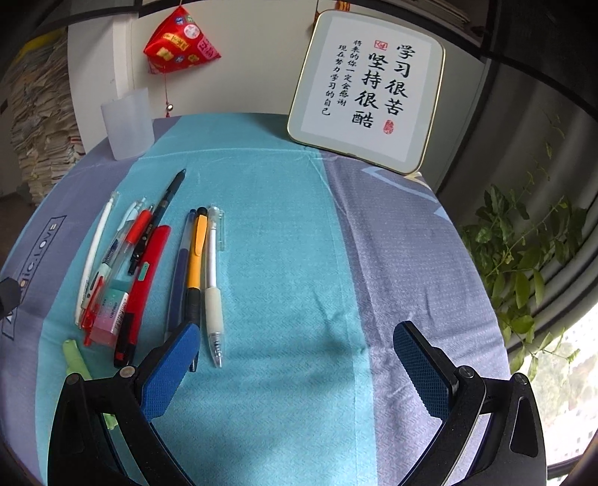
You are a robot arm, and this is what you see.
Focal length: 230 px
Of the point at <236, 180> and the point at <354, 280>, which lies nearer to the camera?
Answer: The point at <354, 280>
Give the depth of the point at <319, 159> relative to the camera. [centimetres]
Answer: About 26.7 centimeters
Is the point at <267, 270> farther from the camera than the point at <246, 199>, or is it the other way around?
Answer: The point at <246, 199>
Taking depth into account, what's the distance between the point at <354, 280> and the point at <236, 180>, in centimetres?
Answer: About 15.4 centimeters
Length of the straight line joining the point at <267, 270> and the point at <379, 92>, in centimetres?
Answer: About 27.4 centimeters
